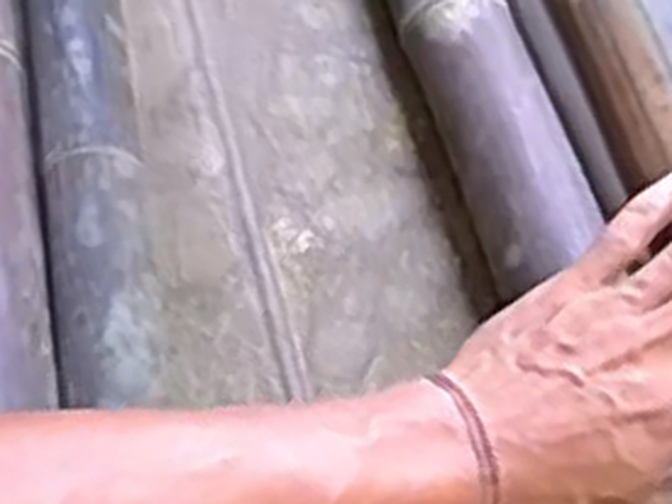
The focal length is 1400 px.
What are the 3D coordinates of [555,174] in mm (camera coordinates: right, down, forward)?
(133, -47, 838)

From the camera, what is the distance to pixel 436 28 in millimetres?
918

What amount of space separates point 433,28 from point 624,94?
37.7 centimetres

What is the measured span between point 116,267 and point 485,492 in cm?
41.6

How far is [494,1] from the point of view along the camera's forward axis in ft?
3.06

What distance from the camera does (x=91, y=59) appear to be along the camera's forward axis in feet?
3.01

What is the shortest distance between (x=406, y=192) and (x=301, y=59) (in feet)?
0.42

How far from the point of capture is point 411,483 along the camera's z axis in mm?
445

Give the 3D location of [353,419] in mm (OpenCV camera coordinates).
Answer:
(6, 54, 454)

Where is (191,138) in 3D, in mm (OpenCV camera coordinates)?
(-94, -76, 956)

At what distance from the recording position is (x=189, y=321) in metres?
0.88

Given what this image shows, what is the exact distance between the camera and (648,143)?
21.35 inches

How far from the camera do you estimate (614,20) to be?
0.57 m

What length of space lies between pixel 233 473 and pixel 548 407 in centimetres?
11.4

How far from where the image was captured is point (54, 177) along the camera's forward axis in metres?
0.86

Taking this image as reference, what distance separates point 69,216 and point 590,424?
0.45m

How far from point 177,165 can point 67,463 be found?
56.5 cm

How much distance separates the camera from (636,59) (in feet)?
1.83
